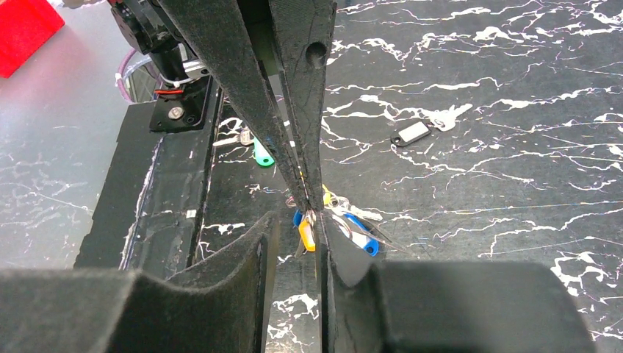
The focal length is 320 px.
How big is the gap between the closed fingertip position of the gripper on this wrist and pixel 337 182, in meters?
0.183

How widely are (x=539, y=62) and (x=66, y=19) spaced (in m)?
0.765

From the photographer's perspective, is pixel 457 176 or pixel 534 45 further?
pixel 534 45

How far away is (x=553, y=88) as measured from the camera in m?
0.356

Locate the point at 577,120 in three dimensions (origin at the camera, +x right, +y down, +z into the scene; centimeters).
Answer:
(27.8, -6.2, 33.1)

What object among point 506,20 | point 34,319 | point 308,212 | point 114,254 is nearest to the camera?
point 34,319

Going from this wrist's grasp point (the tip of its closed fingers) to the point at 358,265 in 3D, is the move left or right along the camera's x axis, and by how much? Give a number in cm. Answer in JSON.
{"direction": "right", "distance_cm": 2.0}

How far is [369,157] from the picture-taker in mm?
339

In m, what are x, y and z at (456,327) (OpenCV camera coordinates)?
(0.014, 0.014, 0.030)

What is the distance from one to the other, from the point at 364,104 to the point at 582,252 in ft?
0.825

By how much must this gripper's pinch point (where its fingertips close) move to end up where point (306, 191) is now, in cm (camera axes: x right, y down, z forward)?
(0.5, -1.2, 0.3)

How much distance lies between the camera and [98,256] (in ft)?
1.039

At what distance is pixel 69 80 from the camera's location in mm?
481

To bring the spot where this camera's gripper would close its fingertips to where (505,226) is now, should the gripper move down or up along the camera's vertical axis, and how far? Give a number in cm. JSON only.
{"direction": "down", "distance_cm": 2.5}

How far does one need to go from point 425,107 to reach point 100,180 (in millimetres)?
387

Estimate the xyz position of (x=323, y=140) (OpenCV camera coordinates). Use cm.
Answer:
(1.3, -4.4, 35.8)

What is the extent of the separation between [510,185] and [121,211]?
39.9cm

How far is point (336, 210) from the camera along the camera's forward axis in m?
0.309

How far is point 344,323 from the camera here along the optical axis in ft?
0.199

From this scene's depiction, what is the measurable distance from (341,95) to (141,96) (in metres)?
0.276

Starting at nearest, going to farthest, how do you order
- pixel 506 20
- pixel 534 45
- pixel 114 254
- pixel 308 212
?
pixel 308 212, pixel 114 254, pixel 534 45, pixel 506 20

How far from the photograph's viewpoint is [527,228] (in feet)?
0.918

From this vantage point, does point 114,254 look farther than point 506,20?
No

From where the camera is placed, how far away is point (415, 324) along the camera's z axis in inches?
1.27

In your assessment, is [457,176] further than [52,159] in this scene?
No

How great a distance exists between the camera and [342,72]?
41.2 centimetres

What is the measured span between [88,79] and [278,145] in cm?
48.8
